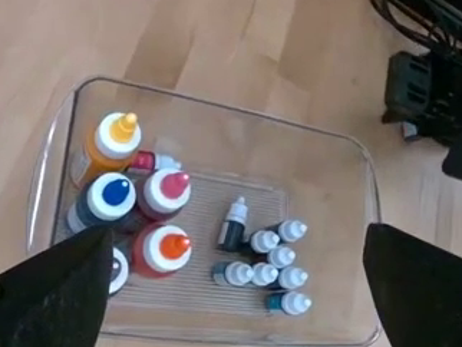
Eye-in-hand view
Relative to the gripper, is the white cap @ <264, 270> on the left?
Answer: no
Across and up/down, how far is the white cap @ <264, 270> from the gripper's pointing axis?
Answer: To center the white cap @ <264, 270> on the tool axis, the gripper moves 4.7 cm to the right and 15.8 cm down.
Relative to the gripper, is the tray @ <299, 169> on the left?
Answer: no
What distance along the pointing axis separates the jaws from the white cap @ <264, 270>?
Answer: The approach-axis offset between the TCP and the white cap @ <264, 270> is 22.6 cm.
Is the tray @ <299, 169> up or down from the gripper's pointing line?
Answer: For pointing at the tray @ <299, 169>, the required vertical shift in the gripper's own frame is down.
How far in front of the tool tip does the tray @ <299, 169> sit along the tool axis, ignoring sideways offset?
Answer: Along the gripper's pointing direction, the tray @ <299, 169> lies ahead of the fingertips by 34.2 cm.
